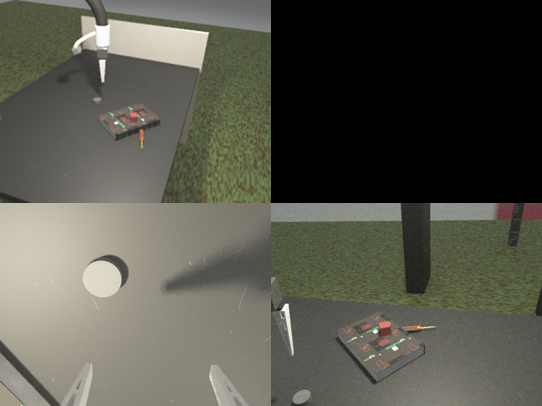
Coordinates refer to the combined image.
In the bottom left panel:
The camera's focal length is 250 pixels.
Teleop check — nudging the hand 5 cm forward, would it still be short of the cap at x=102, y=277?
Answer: yes
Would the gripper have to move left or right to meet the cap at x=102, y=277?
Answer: left
